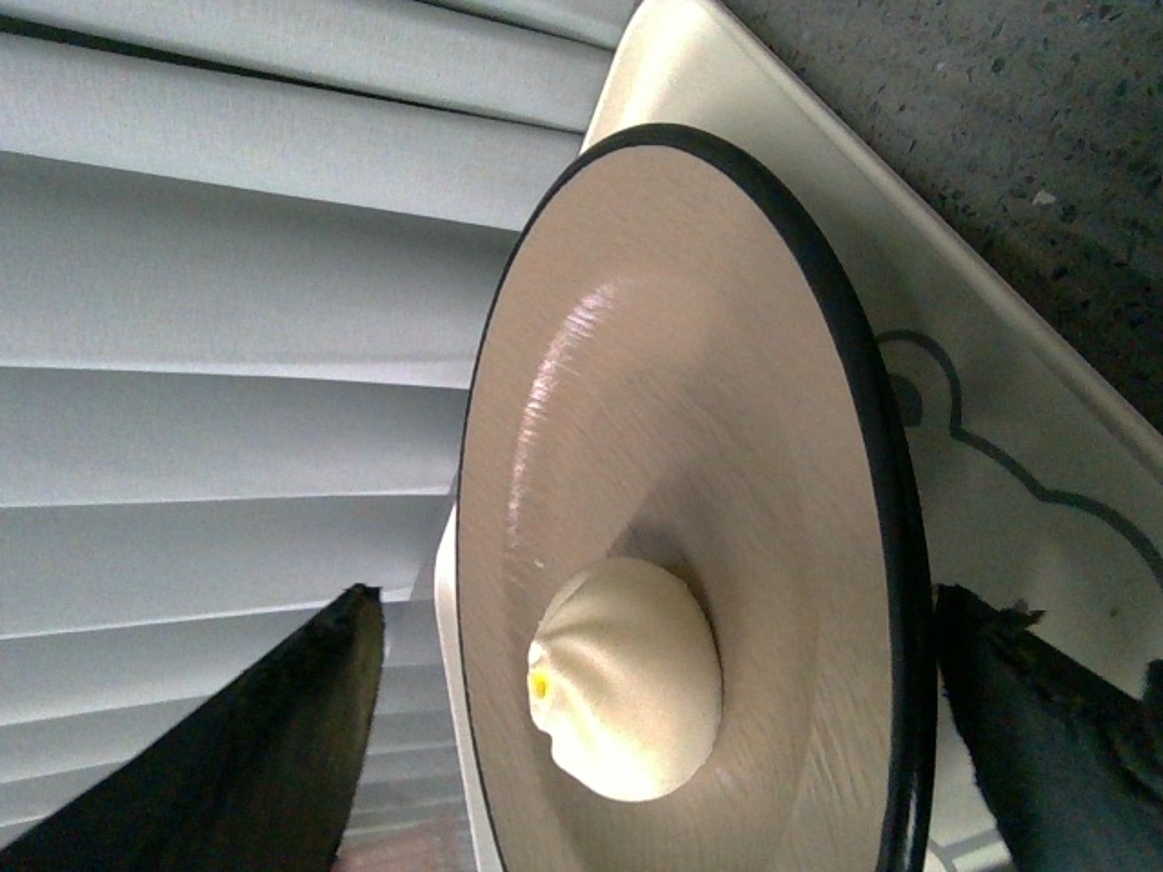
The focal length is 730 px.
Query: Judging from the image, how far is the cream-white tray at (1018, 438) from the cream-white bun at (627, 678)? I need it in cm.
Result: A string stretched from the cream-white tray at (1018, 438) to the cream-white bun at (627, 678) would measure 9.2 centimetres.
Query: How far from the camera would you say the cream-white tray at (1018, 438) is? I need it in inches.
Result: Seen from the camera, the cream-white tray at (1018, 438) lies at a depth of 5.0 inches.
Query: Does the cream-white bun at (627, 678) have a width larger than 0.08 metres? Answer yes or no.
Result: no
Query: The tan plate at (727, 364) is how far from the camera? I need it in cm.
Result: From the viewpoint of this photo, the tan plate at (727, 364) is 16.5 centimetres away.
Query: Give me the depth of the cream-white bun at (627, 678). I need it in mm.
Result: The estimated depth of the cream-white bun at (627, 678) from the camera is 161 millimetres.
